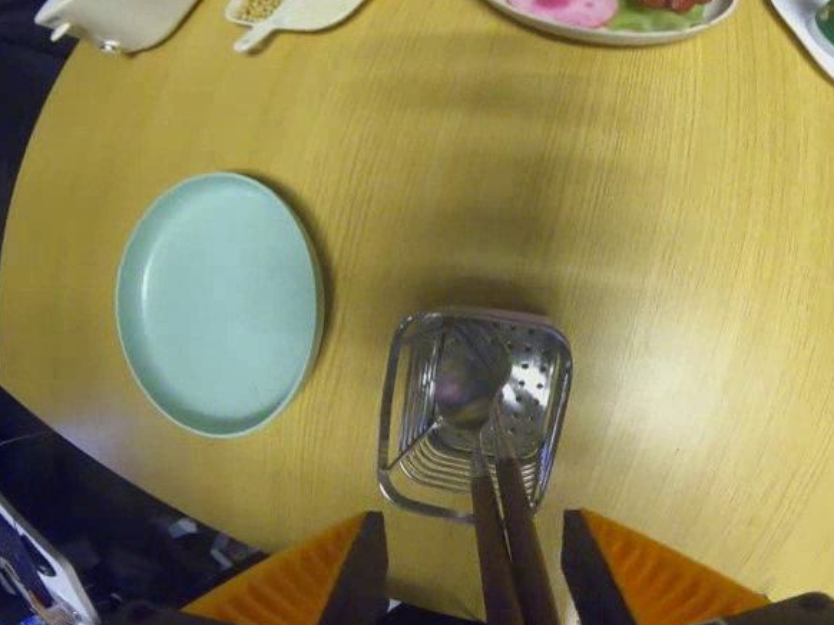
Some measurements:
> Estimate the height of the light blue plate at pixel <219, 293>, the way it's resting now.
Approx. 0.023 metres
